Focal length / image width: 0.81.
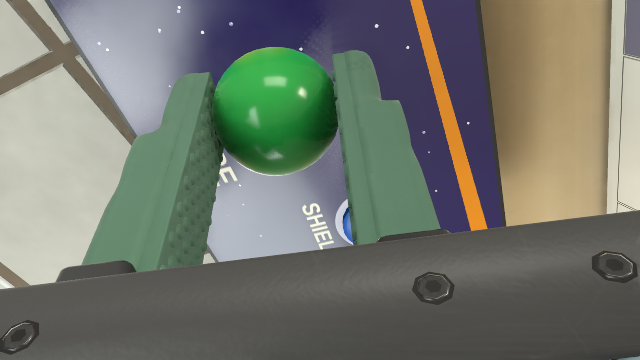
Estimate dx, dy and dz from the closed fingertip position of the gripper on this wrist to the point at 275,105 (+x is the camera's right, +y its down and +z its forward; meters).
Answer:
(0.002, 0.007, -0.025)

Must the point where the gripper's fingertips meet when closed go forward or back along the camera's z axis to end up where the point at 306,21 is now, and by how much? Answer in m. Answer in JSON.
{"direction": "forward", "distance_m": 0.042}

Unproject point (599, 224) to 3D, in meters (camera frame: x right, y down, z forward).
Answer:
(0.035, 0.006, 0.065)

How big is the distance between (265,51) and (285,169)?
3.1 centimetres

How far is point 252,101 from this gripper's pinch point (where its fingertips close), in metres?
0.025

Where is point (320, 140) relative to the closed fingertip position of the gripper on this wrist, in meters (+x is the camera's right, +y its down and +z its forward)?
(0.013, 0.015, -0.016)

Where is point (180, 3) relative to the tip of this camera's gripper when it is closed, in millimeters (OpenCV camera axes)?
(-38, -39, 37)

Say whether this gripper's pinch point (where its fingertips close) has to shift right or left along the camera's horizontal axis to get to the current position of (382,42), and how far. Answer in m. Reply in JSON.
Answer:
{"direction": "right", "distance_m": 0.036}

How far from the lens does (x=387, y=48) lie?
200mm

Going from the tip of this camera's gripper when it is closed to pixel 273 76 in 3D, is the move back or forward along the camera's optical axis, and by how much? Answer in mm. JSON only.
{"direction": "back", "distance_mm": 23}

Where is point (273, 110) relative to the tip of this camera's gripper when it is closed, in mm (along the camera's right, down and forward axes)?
(1, 8, -25)

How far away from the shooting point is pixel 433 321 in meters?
0.057

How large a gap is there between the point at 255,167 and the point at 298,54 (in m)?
0.031

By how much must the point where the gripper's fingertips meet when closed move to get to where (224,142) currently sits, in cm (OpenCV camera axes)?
(-1.3, 1.5, -1.4)

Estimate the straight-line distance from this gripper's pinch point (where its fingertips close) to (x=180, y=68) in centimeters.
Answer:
7.1

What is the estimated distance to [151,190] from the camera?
10.4 cm

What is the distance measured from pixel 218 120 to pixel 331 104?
0.029 metres

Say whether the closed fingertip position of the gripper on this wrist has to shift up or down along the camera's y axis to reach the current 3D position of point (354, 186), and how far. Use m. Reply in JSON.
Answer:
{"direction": "down", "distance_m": 0.026}

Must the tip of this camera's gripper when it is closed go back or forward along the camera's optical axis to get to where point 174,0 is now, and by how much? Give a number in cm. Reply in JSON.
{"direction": "forward", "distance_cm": 3.7}

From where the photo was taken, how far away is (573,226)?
65 mm
